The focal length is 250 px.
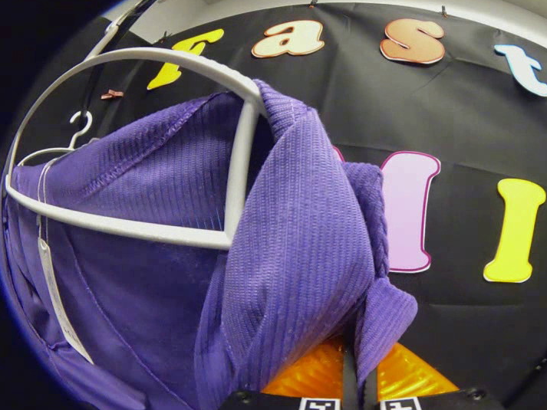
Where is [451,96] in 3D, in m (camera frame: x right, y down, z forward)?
(0.398, -0.320, 0.428)

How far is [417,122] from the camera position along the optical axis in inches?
17.12

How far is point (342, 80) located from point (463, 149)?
0.350 meters

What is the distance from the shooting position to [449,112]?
418mm

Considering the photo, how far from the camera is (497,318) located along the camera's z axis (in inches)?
11.65

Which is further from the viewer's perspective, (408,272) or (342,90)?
(342,90)

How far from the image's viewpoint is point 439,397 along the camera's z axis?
4.1 centimetres

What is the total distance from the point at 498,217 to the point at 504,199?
4.9 centimetres

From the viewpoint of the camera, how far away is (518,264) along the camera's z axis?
0.971 feet

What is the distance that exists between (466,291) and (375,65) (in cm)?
65.8

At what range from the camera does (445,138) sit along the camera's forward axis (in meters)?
0.405

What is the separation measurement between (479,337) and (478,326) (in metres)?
0.040

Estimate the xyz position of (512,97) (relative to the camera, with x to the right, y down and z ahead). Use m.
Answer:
(0.601, -0.373, 0.366)

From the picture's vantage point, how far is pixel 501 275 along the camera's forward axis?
0.307m

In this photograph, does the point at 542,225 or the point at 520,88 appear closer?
the point at 542,225

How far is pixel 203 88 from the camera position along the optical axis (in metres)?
0.663

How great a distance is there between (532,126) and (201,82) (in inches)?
38.19

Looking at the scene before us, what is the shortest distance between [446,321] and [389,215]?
0.277 m

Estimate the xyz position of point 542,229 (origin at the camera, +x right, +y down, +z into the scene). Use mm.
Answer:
(565, 49, 286)

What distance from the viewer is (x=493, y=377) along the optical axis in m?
0.273

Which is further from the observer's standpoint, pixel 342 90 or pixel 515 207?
pixel 342 90
